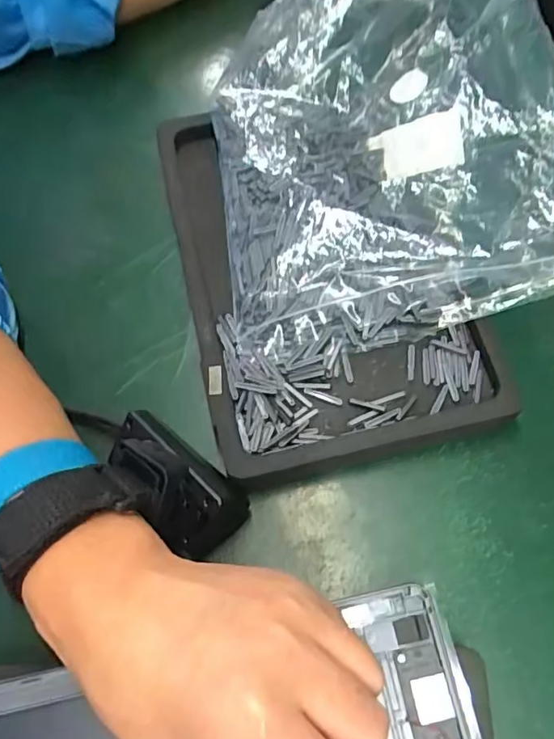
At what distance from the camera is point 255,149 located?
34.2cm

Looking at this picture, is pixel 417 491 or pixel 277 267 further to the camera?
pixel 277 267

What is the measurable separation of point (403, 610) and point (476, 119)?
11.25 inches

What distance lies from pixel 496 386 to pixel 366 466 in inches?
3.12

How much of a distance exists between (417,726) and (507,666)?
0.194ft

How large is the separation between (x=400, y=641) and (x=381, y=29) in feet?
1.28

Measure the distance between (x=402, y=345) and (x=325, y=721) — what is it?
191 mm

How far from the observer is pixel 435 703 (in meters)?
0.20

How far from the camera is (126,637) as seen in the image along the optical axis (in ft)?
0.58

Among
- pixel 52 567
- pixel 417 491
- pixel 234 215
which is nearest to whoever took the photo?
pixel 52 567

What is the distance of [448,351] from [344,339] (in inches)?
2.25

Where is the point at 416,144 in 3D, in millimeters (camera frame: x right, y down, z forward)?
(87, -137, 347)

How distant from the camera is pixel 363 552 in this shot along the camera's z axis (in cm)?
25.4

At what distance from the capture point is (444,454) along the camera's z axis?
0.28 m

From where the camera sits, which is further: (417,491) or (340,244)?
(340,244)

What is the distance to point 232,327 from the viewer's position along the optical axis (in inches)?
12.19

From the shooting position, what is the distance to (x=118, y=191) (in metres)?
0.48

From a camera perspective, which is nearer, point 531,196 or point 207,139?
point 531,196

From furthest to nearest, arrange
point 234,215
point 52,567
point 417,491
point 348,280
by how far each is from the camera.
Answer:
point 234,215
point 348,280
point 417,491
point 52,567

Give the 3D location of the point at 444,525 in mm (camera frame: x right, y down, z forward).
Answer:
(84, 78, 258)

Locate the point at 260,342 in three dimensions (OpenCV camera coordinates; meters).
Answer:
(-0.008, -0.013, 0.298)

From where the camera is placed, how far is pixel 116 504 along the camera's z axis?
8.44 inches

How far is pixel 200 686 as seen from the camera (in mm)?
154
